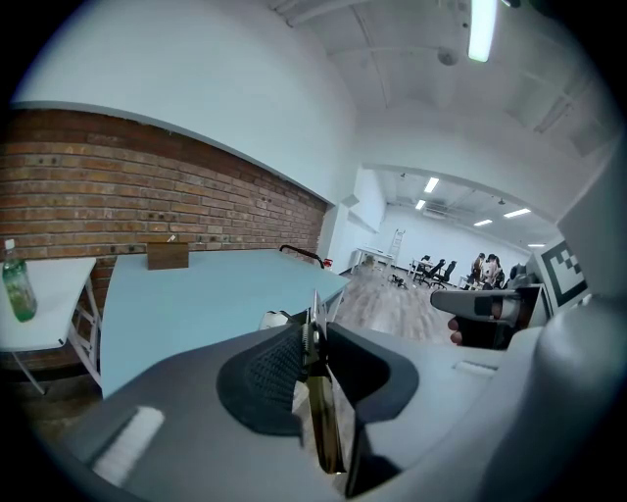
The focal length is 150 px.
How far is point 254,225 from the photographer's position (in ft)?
3.779

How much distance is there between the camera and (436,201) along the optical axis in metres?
4.477

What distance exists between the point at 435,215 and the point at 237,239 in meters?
7.027

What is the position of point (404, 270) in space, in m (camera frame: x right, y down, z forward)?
(3.944, 0.841, 5.746)

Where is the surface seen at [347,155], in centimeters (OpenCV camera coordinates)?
(49.7, -137.2, 187.7)

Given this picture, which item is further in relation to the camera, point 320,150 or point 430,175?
point 430,175

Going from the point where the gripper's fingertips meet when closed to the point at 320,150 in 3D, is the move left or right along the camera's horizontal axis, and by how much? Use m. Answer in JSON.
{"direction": "right", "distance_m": 0.077}

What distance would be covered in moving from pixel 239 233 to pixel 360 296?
233.7cm

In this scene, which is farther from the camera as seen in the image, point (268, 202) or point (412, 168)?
point (412, 168)

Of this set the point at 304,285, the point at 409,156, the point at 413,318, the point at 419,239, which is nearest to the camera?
the point at 304,285

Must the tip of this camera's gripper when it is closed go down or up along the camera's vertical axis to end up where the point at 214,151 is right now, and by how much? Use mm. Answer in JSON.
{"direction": "up", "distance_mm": 663}

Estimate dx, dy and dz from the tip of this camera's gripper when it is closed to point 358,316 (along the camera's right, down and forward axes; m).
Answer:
(0.637, 0.881, 1.838)

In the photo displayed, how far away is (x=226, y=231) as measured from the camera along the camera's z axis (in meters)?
0.961

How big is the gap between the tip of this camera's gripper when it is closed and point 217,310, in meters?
0.450

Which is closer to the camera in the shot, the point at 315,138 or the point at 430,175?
the point at 315,138

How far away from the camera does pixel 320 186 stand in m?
1.567

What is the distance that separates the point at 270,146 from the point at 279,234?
0.797 meters

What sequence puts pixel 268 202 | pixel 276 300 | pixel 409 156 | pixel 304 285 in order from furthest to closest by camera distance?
pixel 409 156, pixel 268 202, pixel 304 285, pixel 276 300

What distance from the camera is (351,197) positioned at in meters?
1.973

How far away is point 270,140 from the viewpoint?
876mm

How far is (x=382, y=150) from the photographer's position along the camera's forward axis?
1713mm

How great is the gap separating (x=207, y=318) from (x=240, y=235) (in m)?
0.814

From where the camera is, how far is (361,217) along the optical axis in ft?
10.411

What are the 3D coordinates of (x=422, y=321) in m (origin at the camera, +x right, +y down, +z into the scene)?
(1.887, 1.211, 2.044)

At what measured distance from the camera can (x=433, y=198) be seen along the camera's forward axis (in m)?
4.345

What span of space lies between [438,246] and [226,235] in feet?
23.263

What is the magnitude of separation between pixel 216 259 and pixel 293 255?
3.295 ft
